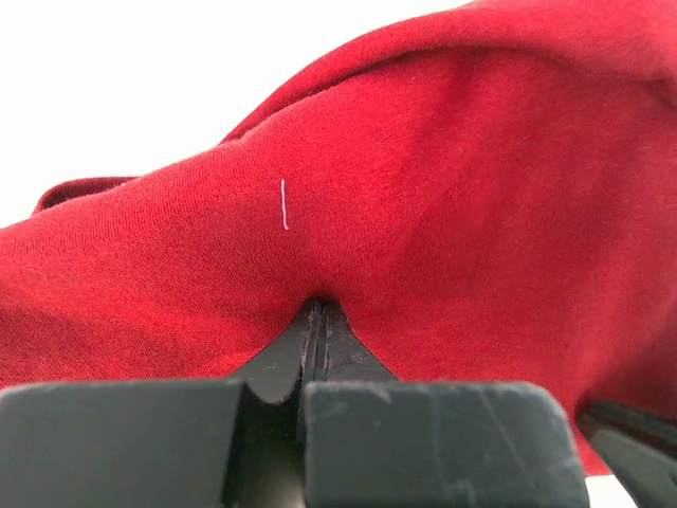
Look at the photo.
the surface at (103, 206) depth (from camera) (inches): 4.3
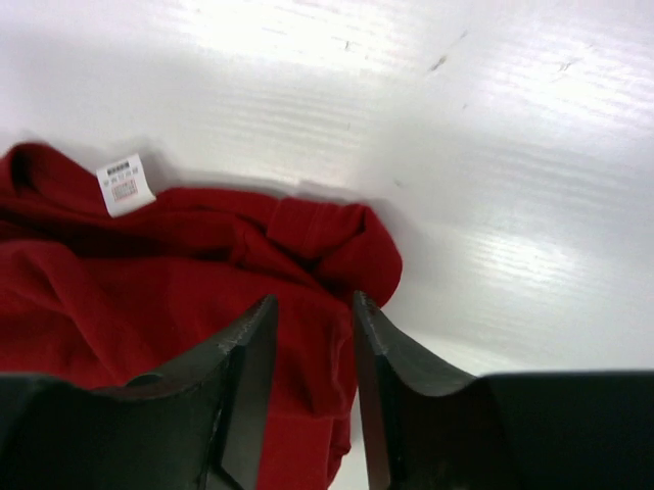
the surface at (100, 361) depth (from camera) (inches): 6.5
